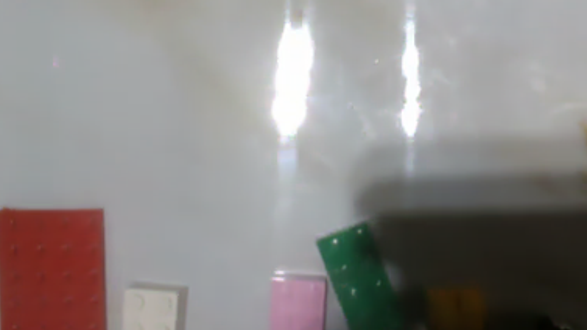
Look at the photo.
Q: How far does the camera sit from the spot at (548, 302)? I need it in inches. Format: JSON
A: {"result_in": 8.0}
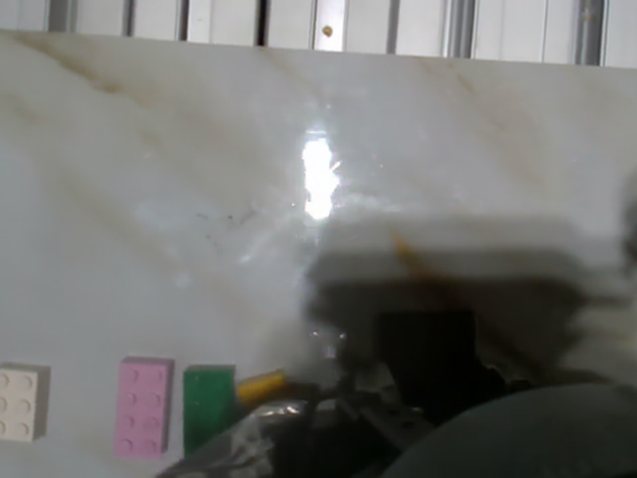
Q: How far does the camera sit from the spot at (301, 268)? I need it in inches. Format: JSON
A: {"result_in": 8.3}
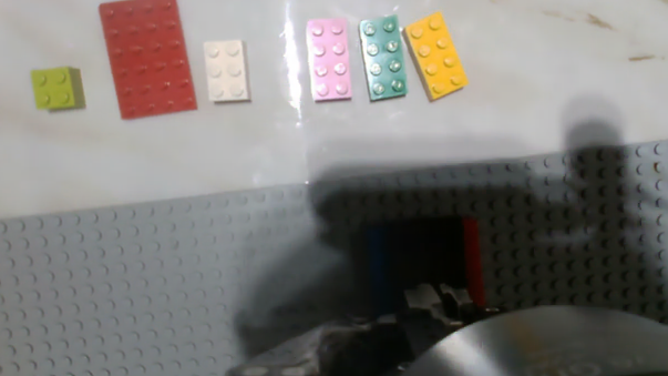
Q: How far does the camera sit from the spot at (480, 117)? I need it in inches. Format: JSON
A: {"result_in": 8.5}
